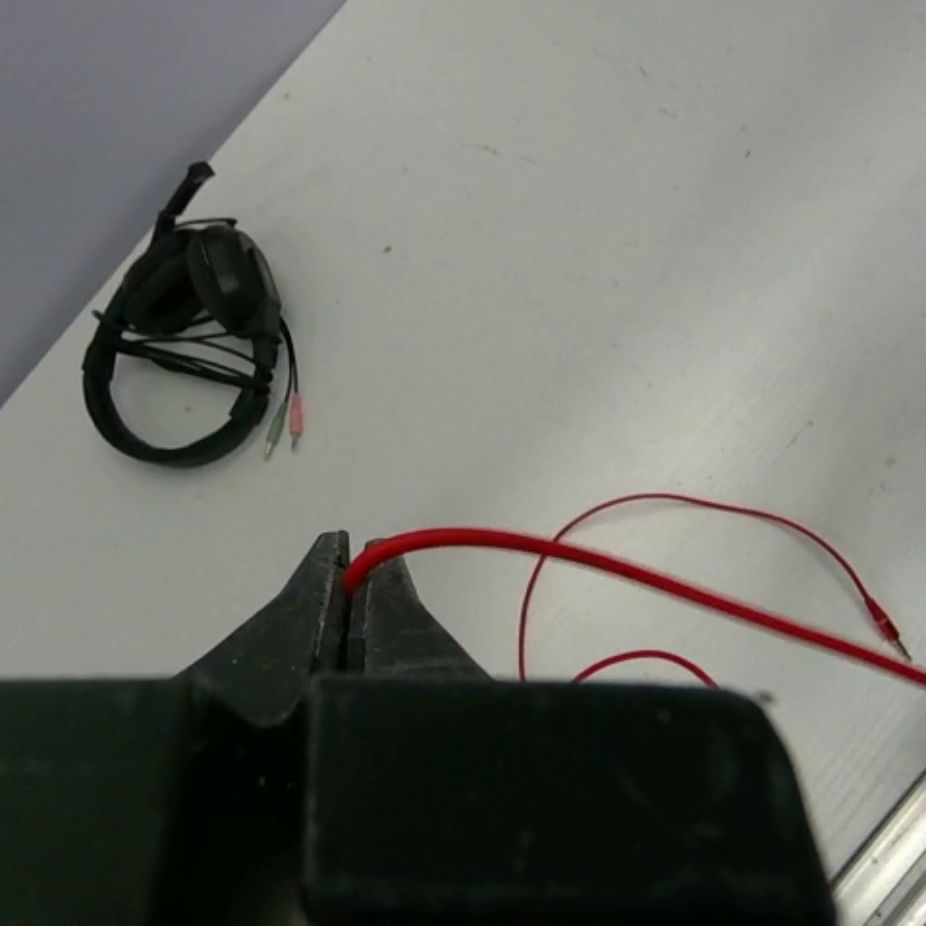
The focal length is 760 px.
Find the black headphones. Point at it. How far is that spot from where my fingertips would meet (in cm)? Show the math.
Where the fingertips would meet: at (361, 555), depth: about 14.9 cm
Black headphones: at (199, 278), depth: about 56.1 cm
Ahead = object depth - fingertip depth = 56.1 - 14.9 = 41.2 cm
Right of the fingertips: about -13.5 cm
Down from the fingertips: about -15.9 cm
Total distance = sqrt(ahead^2 + right^2 + down^2) = sqrt(41.2^2 + (-13.5)^2 + (-15.9)^2) = 46.2 cm
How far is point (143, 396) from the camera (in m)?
0.64
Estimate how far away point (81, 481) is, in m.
0.64
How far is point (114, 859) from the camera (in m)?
0.03
